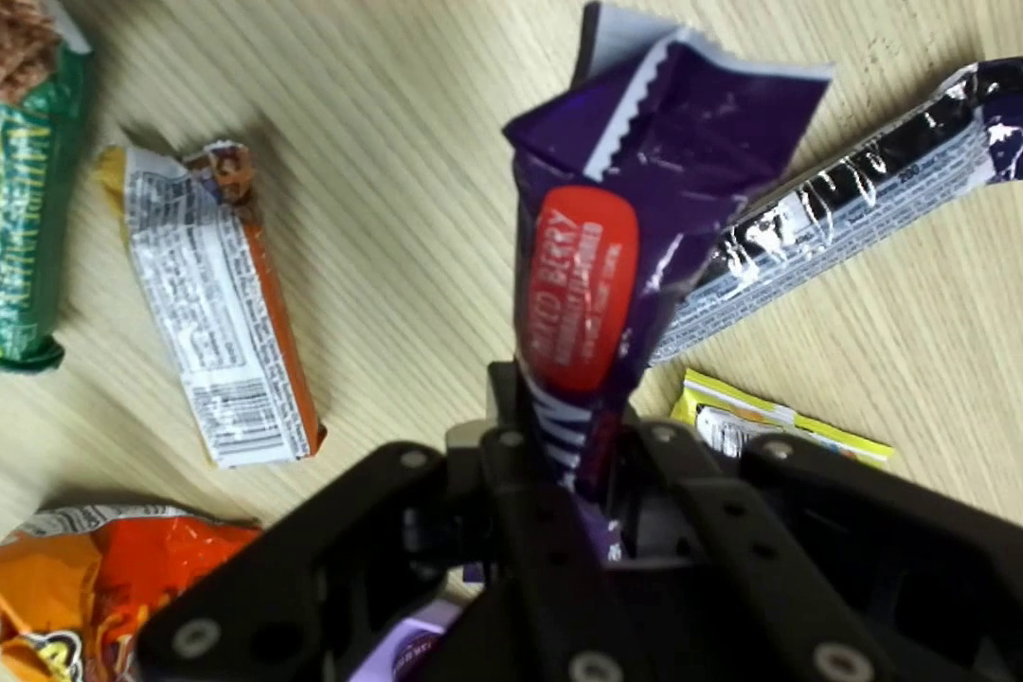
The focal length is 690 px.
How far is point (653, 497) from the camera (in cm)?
11.1
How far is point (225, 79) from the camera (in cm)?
20.8
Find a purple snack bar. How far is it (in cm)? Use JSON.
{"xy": [663, 180], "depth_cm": 10.9}
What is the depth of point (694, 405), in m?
0.280
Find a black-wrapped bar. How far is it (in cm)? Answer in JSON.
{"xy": [842, 218], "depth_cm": 22.8}
